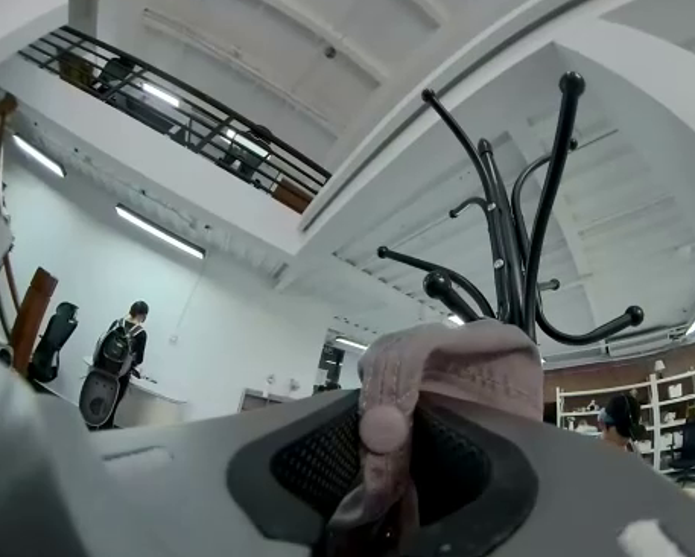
**Pixel (564, 410) — depth? Use m. Tell me briefly.**
Roughly 2.43m from the viewpoint.

**What's the distance to pixel (505, 250) from the camera position? Use m. Answer in a sentence.**
I'd estimate 0.23m.

**Tell me the distance from the viewpoint to pixel (382, 175). Use m. Answer in a sentence.**
It's roughly 1.17m from the lens.

**nearer the camera? pixel (390, 195) or pixel (561, 382)
Answer in a sentence.**
It's pixel (390, 195).

